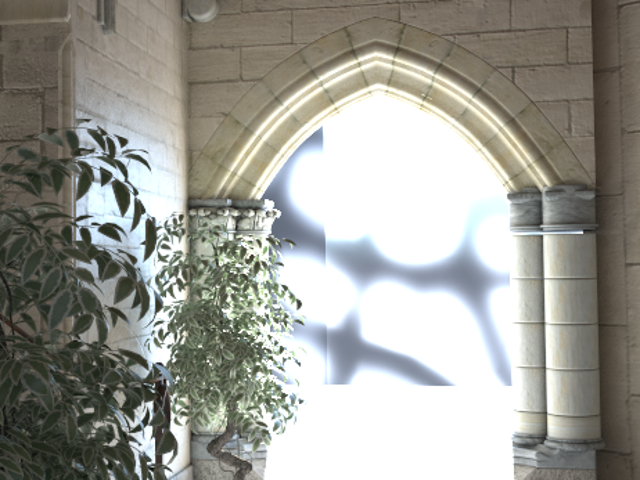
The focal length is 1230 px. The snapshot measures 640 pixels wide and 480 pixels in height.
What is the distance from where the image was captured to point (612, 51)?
21.7 feet

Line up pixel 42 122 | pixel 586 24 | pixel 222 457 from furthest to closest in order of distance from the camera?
pixel 586 24, pixel 222 457, pixel 42 122

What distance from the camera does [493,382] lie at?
8.31 m

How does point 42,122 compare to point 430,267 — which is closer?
point 42,122

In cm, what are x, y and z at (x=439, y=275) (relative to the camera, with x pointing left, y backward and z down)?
(-79, -837, 24)

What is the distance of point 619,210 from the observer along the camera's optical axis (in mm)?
6581

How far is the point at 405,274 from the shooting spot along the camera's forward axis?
8.40 meters

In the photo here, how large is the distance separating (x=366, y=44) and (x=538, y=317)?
66.8 inches

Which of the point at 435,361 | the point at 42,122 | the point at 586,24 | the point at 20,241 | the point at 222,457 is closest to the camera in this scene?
the point at 20,241

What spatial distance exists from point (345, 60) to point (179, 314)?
5.66 ft

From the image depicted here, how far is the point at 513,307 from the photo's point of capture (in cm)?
667

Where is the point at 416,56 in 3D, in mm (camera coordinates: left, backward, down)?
(-503, -6557, -974)

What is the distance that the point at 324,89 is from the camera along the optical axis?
674 centimetres

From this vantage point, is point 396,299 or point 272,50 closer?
point 272,50

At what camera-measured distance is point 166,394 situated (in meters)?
4.82

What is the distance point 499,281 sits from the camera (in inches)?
328

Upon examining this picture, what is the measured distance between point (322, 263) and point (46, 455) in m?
6.15

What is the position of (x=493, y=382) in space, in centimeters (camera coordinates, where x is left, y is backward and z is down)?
(-114, -831, 94)

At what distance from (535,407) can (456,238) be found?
2.01 m

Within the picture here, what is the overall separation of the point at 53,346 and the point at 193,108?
162 inches

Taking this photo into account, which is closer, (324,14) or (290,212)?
(324,14)

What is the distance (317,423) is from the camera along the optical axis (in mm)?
12704

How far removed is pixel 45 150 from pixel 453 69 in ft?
8.62
